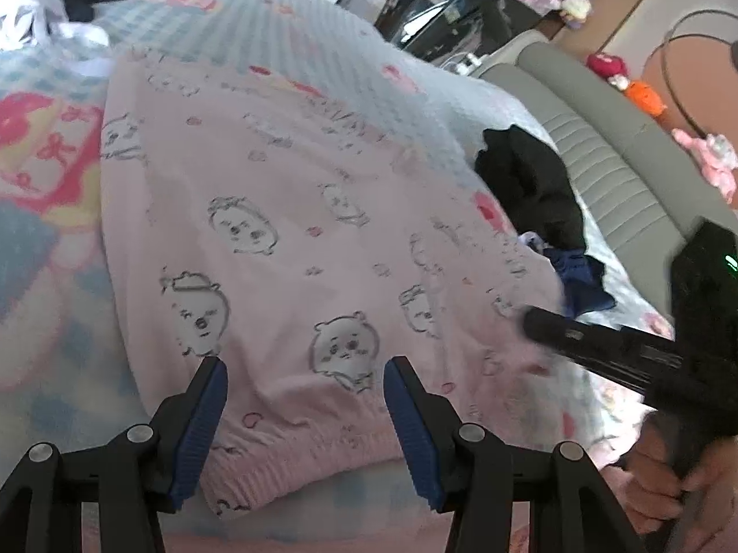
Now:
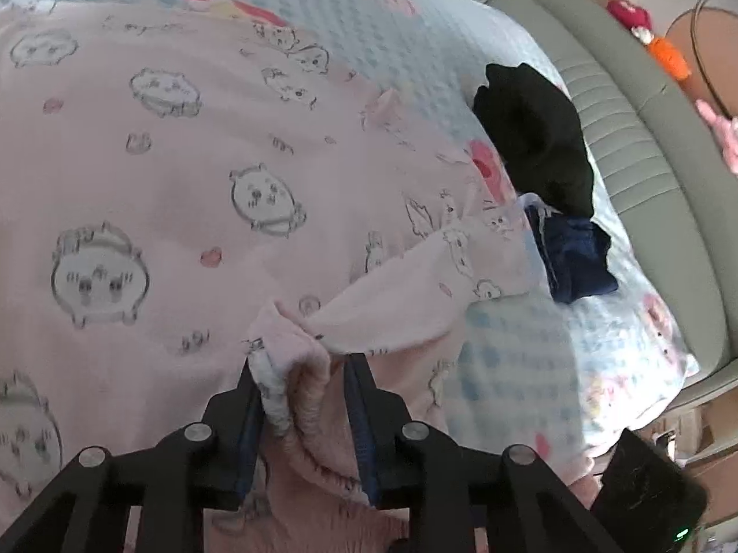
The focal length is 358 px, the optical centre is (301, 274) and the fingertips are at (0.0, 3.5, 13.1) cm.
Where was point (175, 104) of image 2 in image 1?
[276, 138]
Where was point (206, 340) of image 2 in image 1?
[321, 273]
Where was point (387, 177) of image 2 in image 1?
[417, 206]
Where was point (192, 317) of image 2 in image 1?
[309, 260]
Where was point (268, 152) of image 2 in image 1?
[336, 177]
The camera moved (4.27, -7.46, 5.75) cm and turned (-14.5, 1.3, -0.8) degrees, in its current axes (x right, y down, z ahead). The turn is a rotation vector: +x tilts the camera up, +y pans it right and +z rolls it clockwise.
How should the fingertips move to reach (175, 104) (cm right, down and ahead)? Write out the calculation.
In image 1: (276, 138)
Lens distortion: too large to triangulate
Depth: about 16.9 cm
Right of the camera: about -6.8 cm
Down from the camera: about -9.2 cm
Offset = (right, down, depth) - fingertips = (-6.8, -9.2, 16.9) - (0.0, 3.5, 13.1) = (-6.8, -12.7, 3.8) cm
Would the fingertips close on that exact spot? no
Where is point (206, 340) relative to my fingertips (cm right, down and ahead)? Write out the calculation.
In image 1: (321, 273)
Lens distortion: small
Corrected for the turn = (321, 273) rotated by (14.5, -1.3, 0.8) degrees = (314, 181)
Disparity in y = 181 - 340 = -159 px
Pixels from centre = 181 - 274 = -93 px
Depth = (focal length * move down - pixels from centre * move ahead) / disparity = (358 * (-7.46) - (-93) * 5.75) / (-159) = (-2670.68 - (-534.75)) / (-159) = -2135.93 / (-159) = 13.4 cm
Right of the camera: about -3.7 cm
Down from the camera: about 2.6 cm
Offset = (right, down, depth) - fingertips = (-3.7, 2.6, 13.4) - (0.0, 3.5, 13.1) = (-3.7, -0.9, 0.3) cm
Would the fingertips close on that exact spot? maybe
